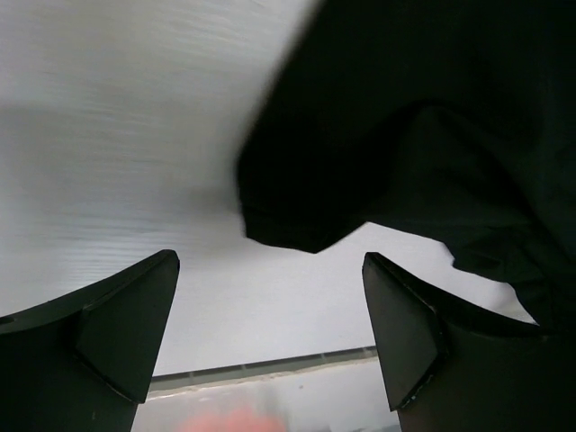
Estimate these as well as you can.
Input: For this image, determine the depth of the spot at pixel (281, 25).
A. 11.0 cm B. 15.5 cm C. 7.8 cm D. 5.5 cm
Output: A. 11.0 cm
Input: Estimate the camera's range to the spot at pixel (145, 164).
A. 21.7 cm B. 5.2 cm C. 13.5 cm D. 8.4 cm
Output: C. 13.5 cm
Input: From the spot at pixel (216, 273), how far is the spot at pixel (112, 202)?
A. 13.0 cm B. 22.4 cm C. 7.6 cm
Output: C. 7.6 cm
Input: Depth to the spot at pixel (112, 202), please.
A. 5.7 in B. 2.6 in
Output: A. 5.7 in
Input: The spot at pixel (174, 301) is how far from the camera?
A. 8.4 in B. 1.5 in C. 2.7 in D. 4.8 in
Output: A. 8.4 in
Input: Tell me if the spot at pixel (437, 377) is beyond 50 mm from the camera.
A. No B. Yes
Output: B. Yes
